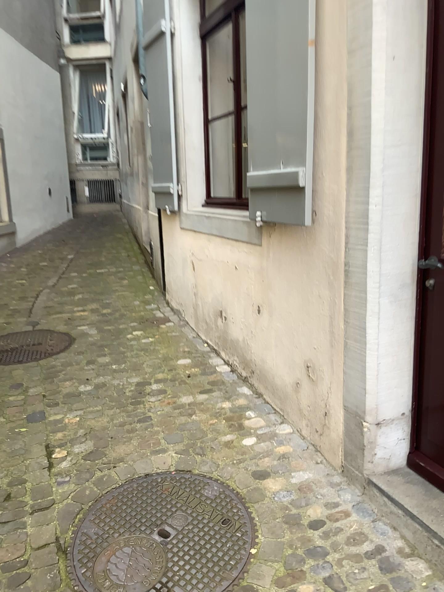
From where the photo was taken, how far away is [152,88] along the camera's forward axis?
12.8 feet

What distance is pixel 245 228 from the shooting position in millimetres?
2773

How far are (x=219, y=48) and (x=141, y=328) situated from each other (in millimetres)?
2286

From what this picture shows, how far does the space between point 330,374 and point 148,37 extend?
3061 mm

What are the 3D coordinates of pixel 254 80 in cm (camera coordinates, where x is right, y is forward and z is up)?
(16, 232, 98)

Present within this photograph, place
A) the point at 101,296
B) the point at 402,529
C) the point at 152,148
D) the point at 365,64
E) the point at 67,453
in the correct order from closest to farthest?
the point at 365,64 < the point at 402,529 < the point at 67,453 < the point at 152,148 < the point at 101,296

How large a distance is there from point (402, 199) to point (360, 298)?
399 mm

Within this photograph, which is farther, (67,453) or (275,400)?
(275,400)

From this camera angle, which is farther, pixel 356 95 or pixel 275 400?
pixel 275 400

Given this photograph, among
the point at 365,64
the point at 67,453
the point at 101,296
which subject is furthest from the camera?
the point at 101,296

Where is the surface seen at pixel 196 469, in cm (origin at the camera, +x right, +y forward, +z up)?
(-11, 225, -82)

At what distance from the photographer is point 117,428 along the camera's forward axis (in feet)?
8.44

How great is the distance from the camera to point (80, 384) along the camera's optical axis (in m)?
3.05

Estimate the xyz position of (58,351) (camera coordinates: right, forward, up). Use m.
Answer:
(-1.18, 3.56, -0.45)

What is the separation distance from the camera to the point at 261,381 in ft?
9.46

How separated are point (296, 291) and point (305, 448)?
0.76 metres

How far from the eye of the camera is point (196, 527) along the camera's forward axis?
6.31 feet

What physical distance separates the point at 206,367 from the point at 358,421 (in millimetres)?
1375

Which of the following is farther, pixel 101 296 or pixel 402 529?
pixel 101 296

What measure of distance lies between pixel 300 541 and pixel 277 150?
5.37ft

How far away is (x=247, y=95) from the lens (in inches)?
93.1

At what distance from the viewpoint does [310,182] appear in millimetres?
2037

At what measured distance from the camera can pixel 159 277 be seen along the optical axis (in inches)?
195
